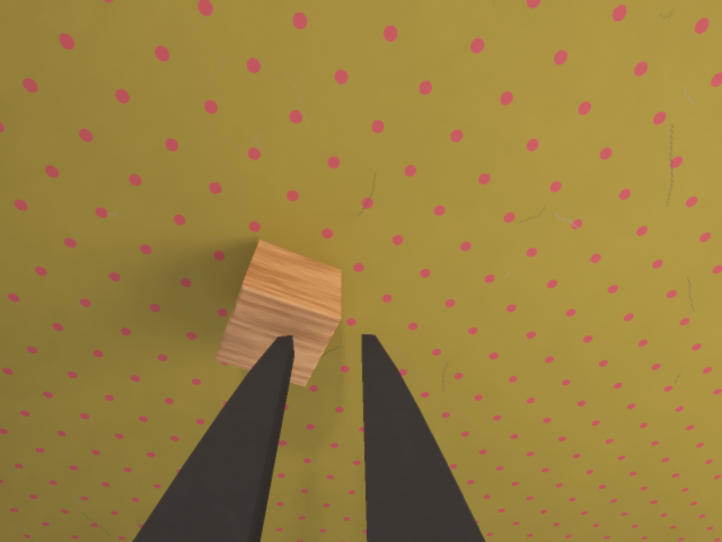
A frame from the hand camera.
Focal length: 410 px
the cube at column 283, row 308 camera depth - 15.0 centimeters.
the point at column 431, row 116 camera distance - 15.5 centimeters.
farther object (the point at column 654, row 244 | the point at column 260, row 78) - The point at column 654, row 244.
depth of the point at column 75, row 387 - 21.6 centimeters.
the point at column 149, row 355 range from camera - 20.7 centimeters.
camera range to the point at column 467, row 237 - 18.1 centimeters.
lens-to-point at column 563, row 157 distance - 16.5 centimeters.
